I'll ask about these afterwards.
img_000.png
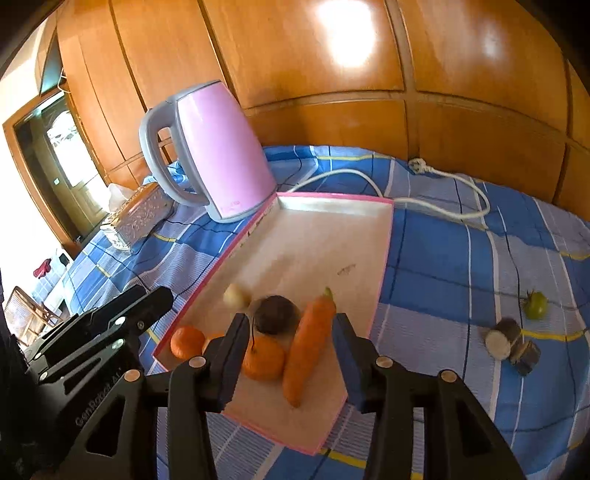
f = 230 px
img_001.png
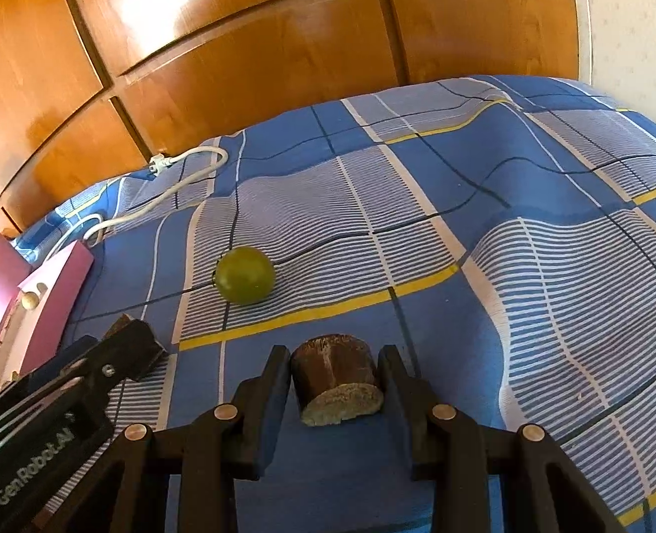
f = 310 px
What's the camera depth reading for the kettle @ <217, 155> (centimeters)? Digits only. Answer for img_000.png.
30.5

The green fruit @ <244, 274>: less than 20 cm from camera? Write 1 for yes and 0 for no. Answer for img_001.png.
1

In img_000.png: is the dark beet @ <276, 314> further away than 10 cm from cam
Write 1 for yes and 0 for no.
1

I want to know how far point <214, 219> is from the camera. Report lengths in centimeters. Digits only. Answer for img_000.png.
40.0

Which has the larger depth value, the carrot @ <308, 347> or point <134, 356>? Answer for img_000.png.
carrot @ <308, 347>

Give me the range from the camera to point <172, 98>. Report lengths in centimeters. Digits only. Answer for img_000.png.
23.5

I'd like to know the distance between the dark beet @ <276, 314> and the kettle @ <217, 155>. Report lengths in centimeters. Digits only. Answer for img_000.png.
24.9

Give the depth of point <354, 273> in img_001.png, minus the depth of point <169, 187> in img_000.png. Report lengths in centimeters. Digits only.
-12.3

